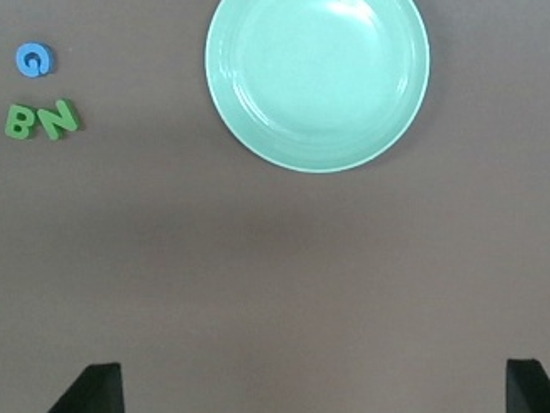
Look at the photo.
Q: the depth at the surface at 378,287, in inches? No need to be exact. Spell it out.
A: Twenty-five inches
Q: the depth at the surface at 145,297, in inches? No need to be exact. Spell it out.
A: Twenty-six inches
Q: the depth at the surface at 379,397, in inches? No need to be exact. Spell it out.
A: Twenty-six inches
